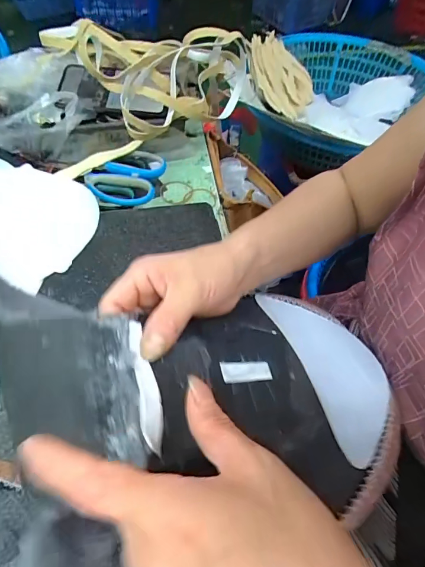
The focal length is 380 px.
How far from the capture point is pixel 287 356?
0.965ft

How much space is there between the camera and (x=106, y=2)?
2.06 meters

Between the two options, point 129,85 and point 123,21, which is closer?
point 129,85

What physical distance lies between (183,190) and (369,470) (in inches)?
15.47

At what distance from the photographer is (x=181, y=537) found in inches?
5.10

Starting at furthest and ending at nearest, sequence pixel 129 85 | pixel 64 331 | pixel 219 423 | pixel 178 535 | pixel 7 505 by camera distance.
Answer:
pixel 129 85 > pixel 7 505 > pixel 64 331 > pixel 219 423 > pixel 178 535

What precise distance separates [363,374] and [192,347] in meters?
0.16

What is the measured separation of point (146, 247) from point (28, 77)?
31.5 centimetres

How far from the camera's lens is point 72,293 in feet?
1.25

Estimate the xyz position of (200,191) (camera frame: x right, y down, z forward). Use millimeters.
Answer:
(-16, -126, 513)

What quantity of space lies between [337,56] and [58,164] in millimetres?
879

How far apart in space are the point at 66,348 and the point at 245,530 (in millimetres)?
130

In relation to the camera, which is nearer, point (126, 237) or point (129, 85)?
point (126, 237)

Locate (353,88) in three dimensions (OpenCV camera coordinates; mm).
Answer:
(393, -543, 1044)

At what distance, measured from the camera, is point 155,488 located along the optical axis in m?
0.14

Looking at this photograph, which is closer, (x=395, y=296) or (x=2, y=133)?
(x=395, y=296)

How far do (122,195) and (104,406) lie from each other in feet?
1.16

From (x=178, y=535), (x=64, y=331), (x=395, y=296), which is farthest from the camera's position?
(x=395, y=296)

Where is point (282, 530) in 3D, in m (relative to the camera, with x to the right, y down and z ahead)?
(0.026, 0.090, 0.136)

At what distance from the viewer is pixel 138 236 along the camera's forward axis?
428 millimetres

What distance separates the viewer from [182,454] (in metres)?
0.20

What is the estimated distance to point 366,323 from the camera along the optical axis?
348mm

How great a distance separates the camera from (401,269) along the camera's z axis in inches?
11.64
